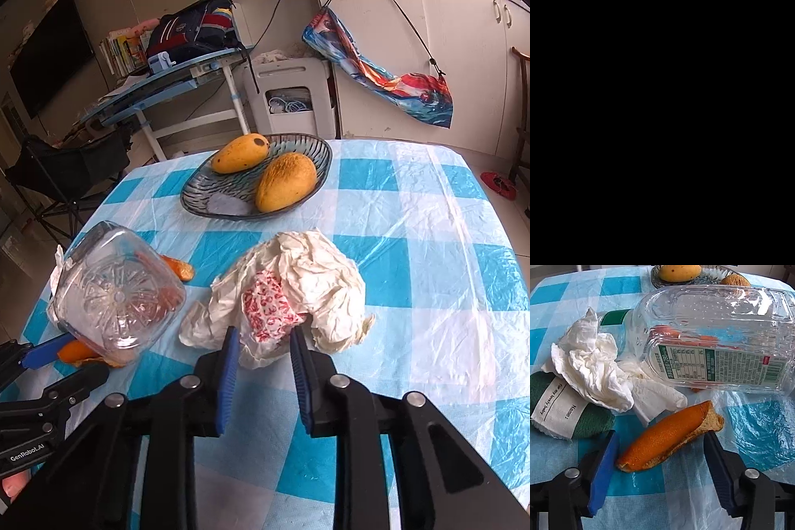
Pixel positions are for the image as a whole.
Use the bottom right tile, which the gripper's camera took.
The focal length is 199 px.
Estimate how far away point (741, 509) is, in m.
0.062
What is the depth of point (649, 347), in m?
0.111
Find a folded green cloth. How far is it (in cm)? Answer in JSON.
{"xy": [558, 410], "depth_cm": 11.0}
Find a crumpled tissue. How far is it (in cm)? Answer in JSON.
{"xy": [593, 366], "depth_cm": 10.7}
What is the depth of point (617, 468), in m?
0.114
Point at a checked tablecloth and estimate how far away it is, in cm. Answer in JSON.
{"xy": [648, 529], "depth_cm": 9.3}
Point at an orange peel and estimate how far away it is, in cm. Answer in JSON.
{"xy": [671, 436], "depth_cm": 11.3}
